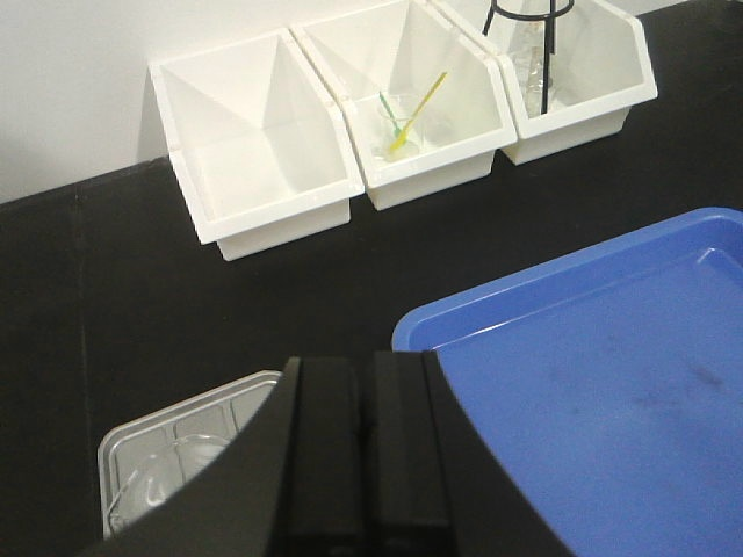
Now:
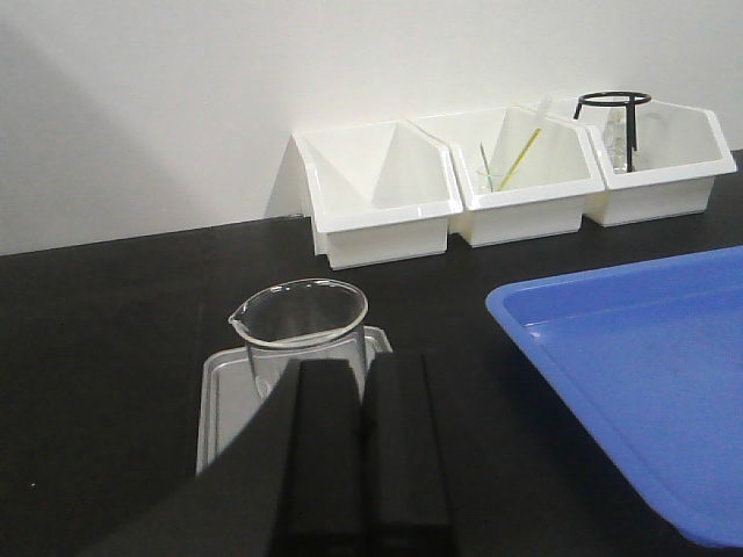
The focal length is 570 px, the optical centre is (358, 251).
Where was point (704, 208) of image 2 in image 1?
[619, 130]
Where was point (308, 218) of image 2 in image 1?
hidden
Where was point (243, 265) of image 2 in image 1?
[122, 258]
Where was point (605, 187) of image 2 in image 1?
[517, 138]
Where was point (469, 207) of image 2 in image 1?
[371, 184]
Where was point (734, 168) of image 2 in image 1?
[654, 94]
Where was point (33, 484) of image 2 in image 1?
out of view
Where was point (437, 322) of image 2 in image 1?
[343, 346]
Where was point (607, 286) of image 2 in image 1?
[515, 296]
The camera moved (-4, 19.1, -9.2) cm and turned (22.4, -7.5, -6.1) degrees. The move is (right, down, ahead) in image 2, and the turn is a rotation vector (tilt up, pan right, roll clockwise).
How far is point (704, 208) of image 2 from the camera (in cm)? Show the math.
Match in image 1: (619, 130)
Lens distortion: small
Without the rotation = (619, 130) rotated by (-22.4, 7.5, 6.1) degrees = (718, 390)
Parallax in y = 390 − 208 = 182 px
Pixels from centre = 390 − 251 = 139 px
Depth = (focal length × move down − pixels from centre × move ahead) / parallax = (570 × 19.1 − 139 × (-9.2)) / 182 = (10887 − (-1278.8)) / 182 = 12165.8 / 182 = 66.8 cm
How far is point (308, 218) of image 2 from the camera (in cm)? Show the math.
Match in image 1: hidden, so can't triangulate
Depth ≈ 77.0 cm
